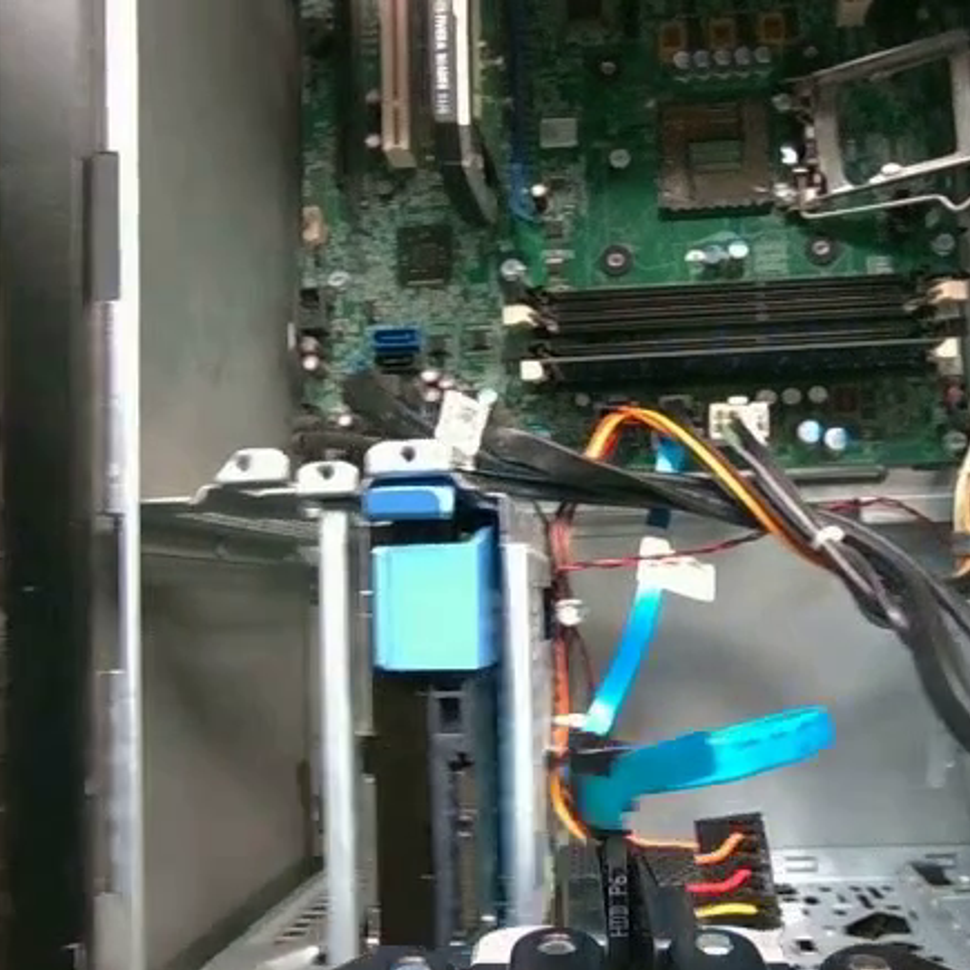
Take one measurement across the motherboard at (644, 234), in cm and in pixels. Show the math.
True size ≈ 24.6 cm
Endpoints: (304, 234), (962, 234)
Size in pixels = 962 - 304 = 658 px
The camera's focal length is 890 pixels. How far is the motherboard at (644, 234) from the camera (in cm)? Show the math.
Depth = focal length × true size / size in pixels = 890 × 24.6 / 658 = 33.3 cm
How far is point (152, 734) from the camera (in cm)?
23.1
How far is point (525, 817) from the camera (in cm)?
19.4
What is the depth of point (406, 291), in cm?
33.9
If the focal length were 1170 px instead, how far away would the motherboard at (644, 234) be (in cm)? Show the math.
Depth = focal length × true size / size in pixels = 1170 × 24.6 / 658 = 43.7 cm
